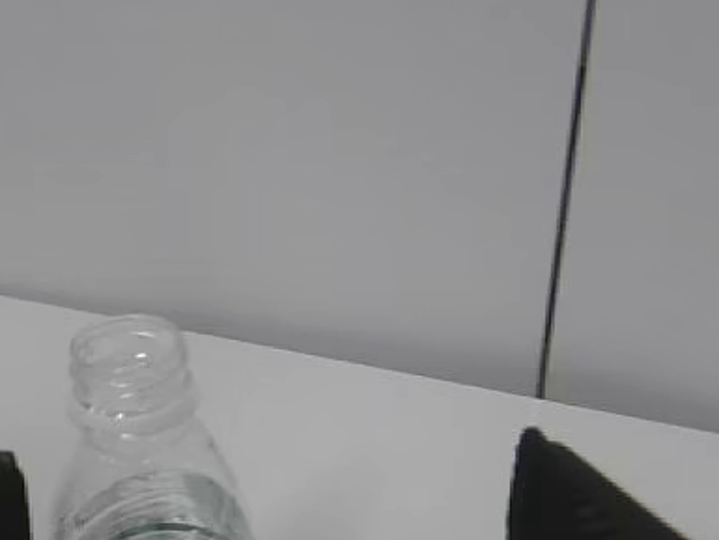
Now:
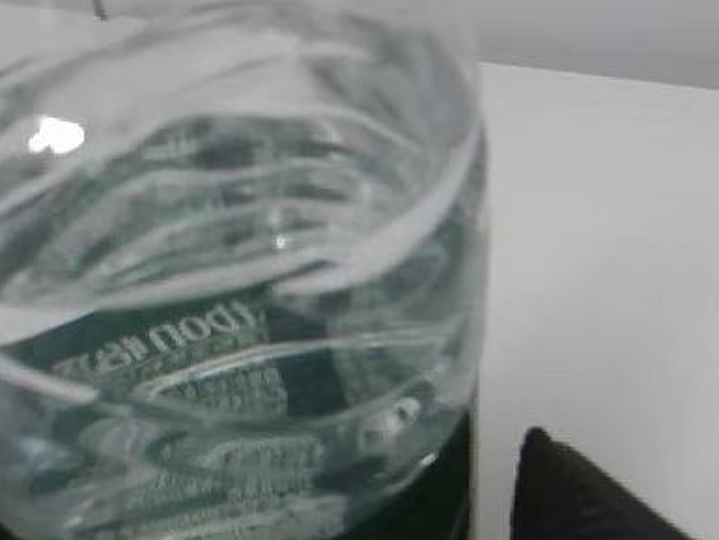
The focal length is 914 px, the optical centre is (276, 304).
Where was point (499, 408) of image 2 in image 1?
out of view
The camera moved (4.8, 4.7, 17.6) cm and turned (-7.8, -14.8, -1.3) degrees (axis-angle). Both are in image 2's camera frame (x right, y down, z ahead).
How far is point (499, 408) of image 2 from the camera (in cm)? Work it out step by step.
In image 1: out of view, so can't triangulate
Depth by eye ≈ 21.0 cm
